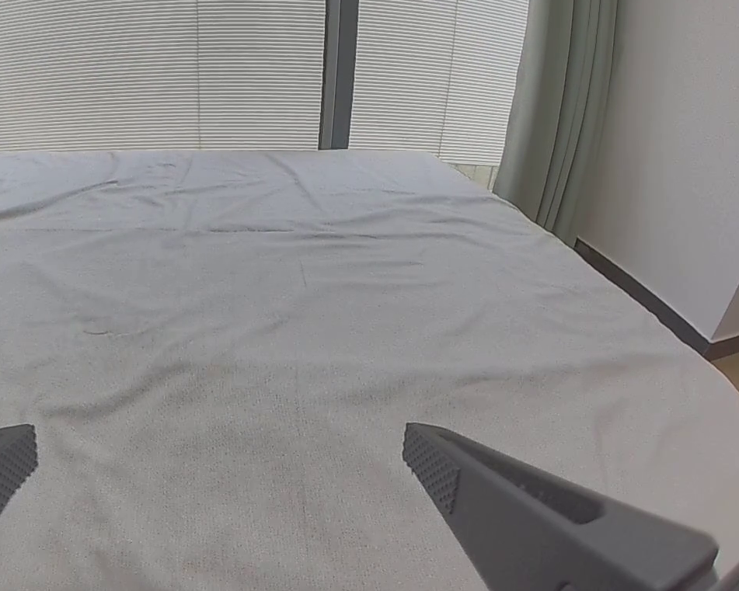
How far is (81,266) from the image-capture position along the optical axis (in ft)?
1.748

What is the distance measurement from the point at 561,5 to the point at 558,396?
1.470 m

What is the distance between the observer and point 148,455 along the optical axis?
32.3 cm

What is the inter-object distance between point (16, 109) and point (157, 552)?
1.653 metres

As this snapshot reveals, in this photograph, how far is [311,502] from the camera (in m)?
0.332

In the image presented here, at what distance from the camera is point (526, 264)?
813 mm

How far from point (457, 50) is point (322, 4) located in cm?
53.0

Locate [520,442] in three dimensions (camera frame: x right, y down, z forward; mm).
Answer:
(162, 152, 431)

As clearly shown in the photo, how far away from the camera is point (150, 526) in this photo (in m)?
0.273

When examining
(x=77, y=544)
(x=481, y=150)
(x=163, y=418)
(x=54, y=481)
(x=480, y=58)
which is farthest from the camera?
(x=481, y=150)

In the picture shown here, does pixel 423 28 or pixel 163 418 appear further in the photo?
pixel 423 28

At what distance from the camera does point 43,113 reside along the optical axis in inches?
42.02

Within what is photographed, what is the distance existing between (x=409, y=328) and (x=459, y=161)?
1255mm

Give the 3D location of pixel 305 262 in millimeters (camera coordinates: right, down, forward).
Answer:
(-106, -55, 677)

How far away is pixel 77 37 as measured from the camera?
97.9 cm

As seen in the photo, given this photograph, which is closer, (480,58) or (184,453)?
(184,453)

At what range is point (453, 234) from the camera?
2.880 ft

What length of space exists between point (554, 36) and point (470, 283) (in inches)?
48.08

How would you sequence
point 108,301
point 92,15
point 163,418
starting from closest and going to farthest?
point 163,418
point 108,301
point 92,15

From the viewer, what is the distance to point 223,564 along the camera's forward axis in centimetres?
26.9

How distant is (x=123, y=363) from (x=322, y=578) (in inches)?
12.11

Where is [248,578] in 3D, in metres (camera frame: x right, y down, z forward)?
(-0.072, 0.214, 0.266)
